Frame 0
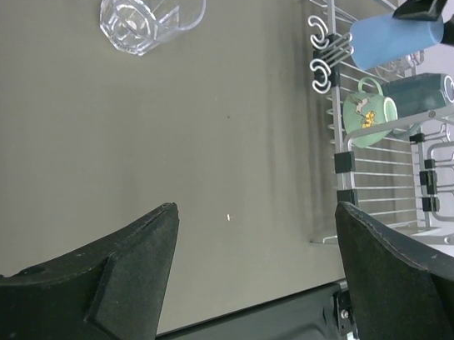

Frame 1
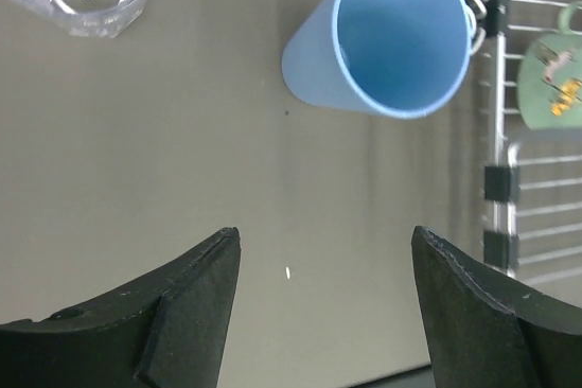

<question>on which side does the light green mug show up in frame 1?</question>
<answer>Right.</answer>
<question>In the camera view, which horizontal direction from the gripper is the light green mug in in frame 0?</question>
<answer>Right.</answer>
